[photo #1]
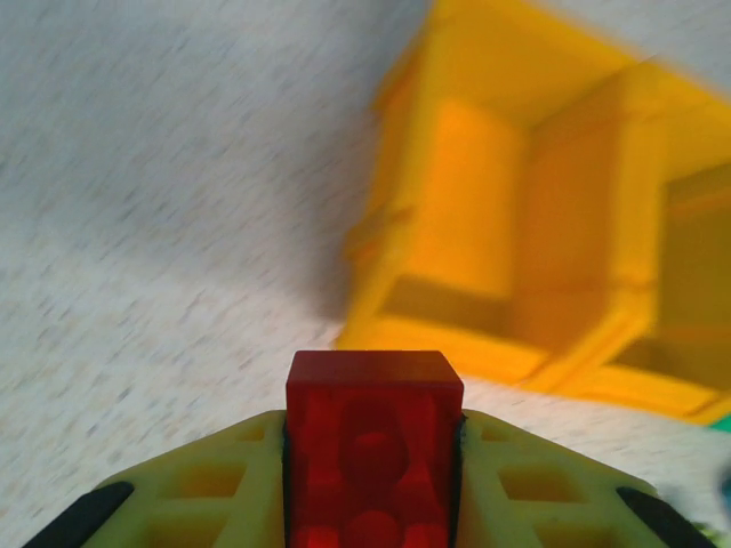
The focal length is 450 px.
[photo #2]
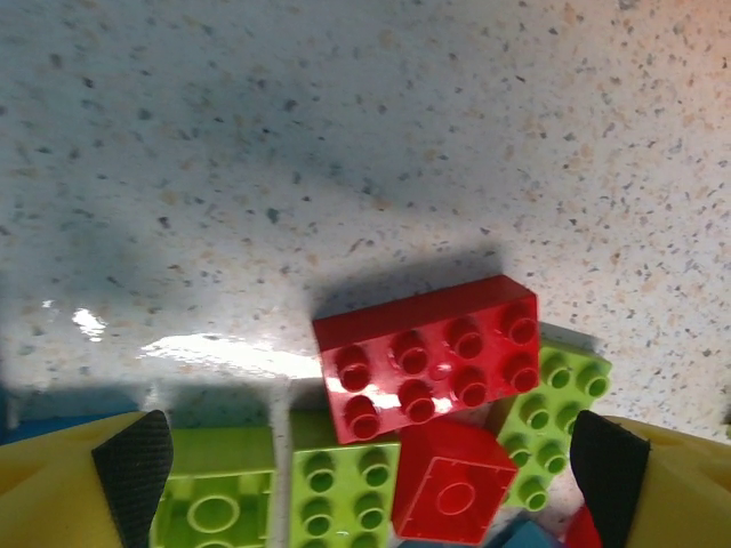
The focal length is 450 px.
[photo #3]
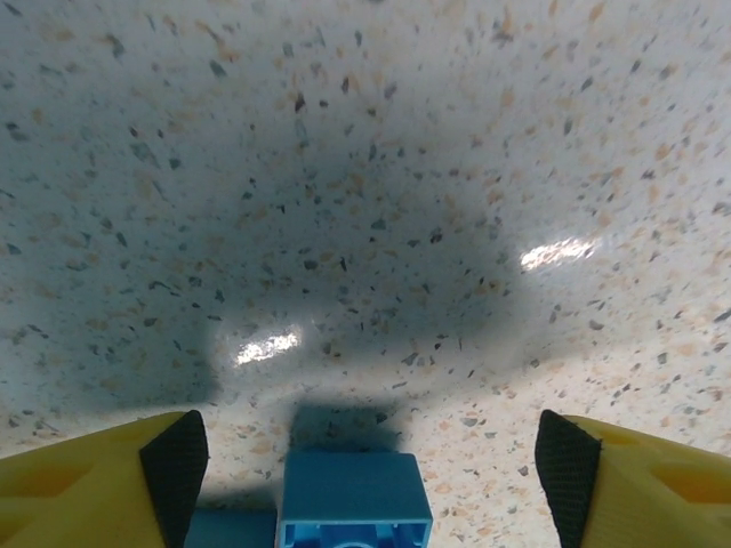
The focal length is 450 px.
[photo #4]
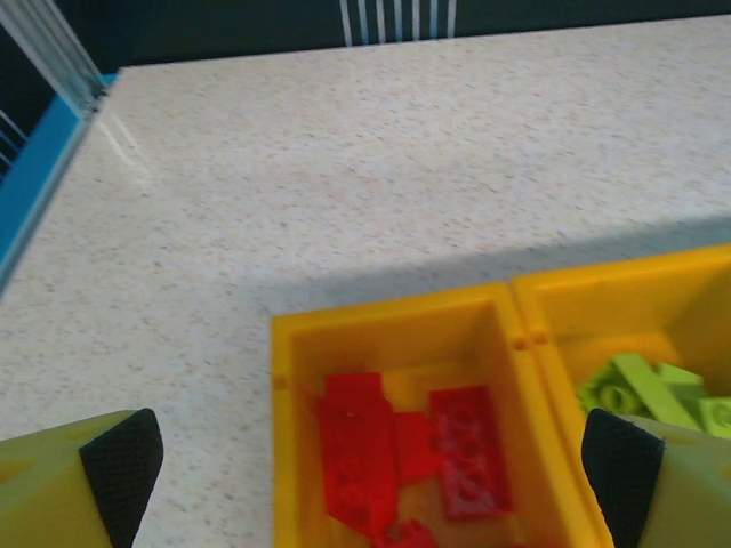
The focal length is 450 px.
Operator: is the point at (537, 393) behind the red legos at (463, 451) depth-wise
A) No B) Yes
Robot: A
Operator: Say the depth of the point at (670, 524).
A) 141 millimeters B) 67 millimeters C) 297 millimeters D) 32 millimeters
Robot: B
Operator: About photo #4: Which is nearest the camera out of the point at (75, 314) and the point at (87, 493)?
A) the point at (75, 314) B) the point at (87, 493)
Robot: B
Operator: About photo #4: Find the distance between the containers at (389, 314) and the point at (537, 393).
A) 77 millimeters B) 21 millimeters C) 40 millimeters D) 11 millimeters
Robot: A
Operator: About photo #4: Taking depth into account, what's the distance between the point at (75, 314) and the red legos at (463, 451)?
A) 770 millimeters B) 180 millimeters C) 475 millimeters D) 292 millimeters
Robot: D
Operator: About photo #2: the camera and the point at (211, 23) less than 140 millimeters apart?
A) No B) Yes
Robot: B
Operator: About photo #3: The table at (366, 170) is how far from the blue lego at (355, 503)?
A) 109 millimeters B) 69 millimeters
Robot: B
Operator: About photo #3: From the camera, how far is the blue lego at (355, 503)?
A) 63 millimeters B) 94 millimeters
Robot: B
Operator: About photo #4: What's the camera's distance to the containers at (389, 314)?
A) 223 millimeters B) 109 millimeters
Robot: A
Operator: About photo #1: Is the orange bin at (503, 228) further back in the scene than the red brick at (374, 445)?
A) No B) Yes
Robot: B
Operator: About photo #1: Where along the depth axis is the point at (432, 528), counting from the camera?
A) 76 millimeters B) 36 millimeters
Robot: A
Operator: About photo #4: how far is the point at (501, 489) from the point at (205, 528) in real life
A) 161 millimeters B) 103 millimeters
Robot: A
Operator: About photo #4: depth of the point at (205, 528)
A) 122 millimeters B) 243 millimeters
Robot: B
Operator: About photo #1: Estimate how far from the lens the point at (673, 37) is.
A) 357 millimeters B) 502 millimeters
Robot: A
